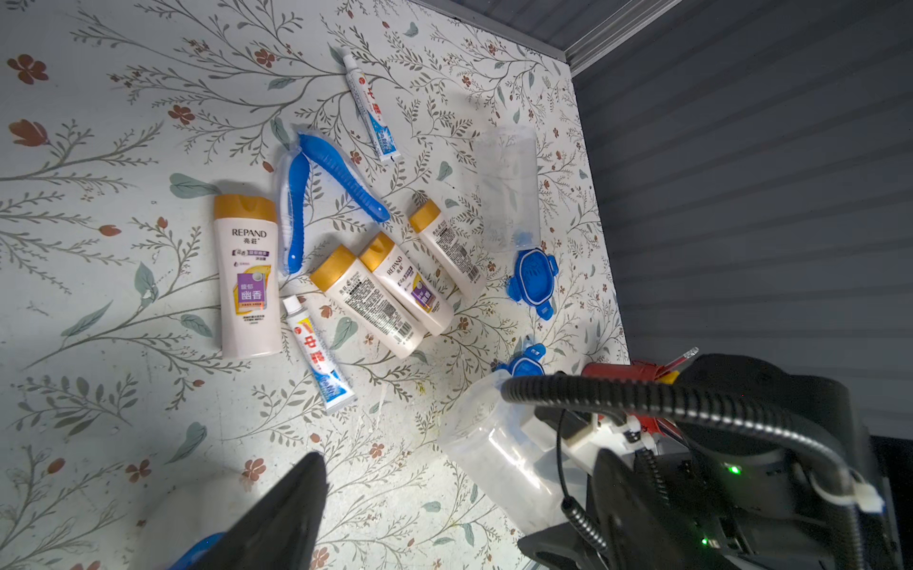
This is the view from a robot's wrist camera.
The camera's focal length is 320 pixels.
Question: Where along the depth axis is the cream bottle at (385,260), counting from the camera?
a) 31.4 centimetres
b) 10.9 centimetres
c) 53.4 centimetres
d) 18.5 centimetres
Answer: a

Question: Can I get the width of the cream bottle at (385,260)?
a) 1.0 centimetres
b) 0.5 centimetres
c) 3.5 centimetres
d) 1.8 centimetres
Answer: c

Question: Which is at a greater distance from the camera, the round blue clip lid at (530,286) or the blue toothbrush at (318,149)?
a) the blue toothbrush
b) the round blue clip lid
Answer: b

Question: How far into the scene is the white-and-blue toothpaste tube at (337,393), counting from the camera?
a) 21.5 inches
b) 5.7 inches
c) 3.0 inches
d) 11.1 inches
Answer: d

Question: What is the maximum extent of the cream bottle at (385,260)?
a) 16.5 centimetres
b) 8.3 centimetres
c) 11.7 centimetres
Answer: c

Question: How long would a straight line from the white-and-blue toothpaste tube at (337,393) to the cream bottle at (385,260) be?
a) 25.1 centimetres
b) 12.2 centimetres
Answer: b

